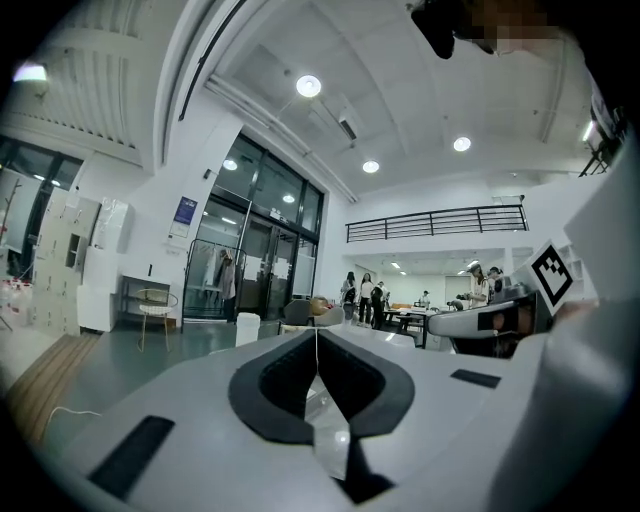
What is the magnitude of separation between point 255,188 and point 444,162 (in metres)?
6.093

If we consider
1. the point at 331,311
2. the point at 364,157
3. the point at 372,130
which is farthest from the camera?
the point at 364,157

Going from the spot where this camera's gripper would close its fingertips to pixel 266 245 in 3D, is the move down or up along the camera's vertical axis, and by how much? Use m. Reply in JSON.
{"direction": "up", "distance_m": 0.328}

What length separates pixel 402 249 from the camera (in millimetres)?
4390

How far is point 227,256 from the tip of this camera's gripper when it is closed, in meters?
2.832

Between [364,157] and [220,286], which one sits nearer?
[220,286]

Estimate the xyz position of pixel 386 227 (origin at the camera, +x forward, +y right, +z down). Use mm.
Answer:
(4856, 2409, -1001)

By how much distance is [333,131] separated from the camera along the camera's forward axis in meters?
3.448

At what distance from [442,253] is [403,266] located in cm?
240.8

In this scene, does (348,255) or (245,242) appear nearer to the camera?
(245,242)

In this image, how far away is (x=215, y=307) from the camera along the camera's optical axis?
2606mm

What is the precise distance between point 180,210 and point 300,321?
8.591ft

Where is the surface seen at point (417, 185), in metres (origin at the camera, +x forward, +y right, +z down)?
(4.608, 3.687, -2.594)

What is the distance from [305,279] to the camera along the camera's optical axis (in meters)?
4.625

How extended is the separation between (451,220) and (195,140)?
21.883ft

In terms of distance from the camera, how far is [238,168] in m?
3.027

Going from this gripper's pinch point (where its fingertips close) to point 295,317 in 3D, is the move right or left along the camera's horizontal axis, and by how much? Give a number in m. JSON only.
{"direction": "left", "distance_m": 0.301}

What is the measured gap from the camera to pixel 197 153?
2050 mm

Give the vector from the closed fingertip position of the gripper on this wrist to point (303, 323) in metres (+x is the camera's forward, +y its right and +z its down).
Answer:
(1.964, -0.188, 0.912)

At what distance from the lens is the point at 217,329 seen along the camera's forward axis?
2268 millimetres

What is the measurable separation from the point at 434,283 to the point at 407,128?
628.8 cm

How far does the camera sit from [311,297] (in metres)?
4.722

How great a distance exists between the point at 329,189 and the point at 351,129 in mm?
2376

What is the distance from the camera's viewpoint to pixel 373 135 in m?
3.773

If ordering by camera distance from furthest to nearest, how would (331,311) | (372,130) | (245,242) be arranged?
(372,130) → (245,242) → (331,311)

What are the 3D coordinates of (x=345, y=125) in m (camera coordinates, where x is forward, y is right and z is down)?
(2.803, 0.677, -3.018)

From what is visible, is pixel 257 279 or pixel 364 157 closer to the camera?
pixel 257 279
